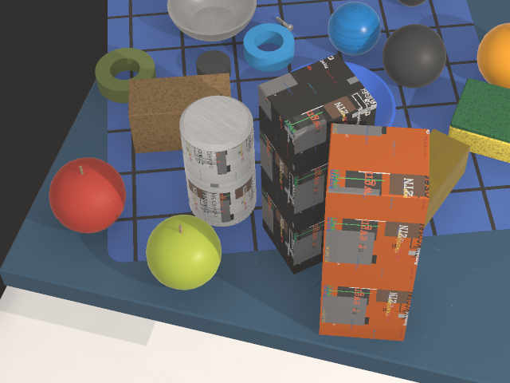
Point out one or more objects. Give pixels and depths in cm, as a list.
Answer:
- can [219,159]: 91.4 cm
- ball [413,56]: 105.3 cm

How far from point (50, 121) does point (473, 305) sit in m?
1.038

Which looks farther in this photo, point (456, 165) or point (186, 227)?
point (456, 165)

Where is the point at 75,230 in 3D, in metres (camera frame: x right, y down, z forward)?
(-0.170, 0.037, 0.977)

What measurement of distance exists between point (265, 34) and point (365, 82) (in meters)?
0.133

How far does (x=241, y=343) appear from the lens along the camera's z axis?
1.671 meters

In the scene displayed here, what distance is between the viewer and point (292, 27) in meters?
1.157

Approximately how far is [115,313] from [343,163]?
101.0 centimetres

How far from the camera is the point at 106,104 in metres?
1.101

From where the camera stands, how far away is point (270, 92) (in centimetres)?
83.4

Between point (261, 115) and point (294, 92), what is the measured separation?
4.2 centimetres

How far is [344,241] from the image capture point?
805 millimetres

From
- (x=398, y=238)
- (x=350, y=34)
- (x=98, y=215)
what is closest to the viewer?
(x=398, y=238)

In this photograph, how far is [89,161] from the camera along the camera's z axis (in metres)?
0.971

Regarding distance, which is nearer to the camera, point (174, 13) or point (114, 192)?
point (114, 192)

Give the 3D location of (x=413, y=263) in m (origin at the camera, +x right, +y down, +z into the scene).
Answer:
(0.126, 0.057, 0.820)

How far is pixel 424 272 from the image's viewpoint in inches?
37.92

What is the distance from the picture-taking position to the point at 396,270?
0.831m
